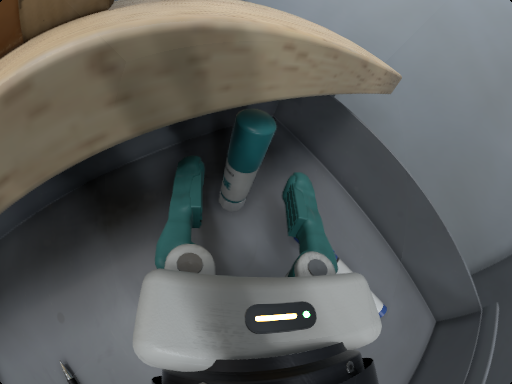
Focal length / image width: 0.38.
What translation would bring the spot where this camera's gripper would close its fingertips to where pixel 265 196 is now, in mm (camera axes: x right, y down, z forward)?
(16, 13, 75)

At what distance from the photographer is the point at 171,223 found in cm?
7.4

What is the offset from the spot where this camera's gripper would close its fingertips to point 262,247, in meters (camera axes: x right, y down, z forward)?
(0.012, 0.058, 0.045)

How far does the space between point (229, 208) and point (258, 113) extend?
93 millimetres

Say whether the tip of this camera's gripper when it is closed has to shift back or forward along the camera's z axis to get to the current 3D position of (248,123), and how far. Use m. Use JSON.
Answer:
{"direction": "back", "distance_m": 0.021}

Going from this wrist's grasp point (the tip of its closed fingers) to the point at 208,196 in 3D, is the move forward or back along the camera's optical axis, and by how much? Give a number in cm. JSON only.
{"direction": "forward", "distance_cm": 5.8}

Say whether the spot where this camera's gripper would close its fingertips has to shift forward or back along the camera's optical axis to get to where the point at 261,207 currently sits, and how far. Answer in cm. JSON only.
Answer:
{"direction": "forward", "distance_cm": 6.7}

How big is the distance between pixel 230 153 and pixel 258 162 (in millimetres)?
19

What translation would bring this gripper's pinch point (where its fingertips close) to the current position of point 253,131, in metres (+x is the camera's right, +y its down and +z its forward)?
(0.005, -0.024, -0.022)

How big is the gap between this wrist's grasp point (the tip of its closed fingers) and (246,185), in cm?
2.3

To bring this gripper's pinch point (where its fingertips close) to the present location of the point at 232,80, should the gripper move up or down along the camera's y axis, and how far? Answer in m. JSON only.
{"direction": "up", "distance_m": 0.031}

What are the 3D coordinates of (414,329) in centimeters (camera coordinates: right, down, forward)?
(21.1, 18.3, 14.5)

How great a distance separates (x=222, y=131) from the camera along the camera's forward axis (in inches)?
9.22

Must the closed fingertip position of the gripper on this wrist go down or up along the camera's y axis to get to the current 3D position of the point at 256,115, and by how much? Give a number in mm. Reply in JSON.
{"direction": "up", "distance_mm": 37}

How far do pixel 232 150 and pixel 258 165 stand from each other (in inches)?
0.83

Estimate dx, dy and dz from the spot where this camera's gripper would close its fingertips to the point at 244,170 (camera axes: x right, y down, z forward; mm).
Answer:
(-1, -6, 5)

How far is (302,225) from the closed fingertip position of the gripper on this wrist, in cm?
4.8

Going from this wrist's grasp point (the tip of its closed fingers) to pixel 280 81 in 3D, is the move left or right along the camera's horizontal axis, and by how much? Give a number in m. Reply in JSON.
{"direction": "right", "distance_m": 0.017}

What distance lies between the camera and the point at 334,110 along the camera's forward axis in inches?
7.88

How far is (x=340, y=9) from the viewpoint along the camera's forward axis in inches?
10.97
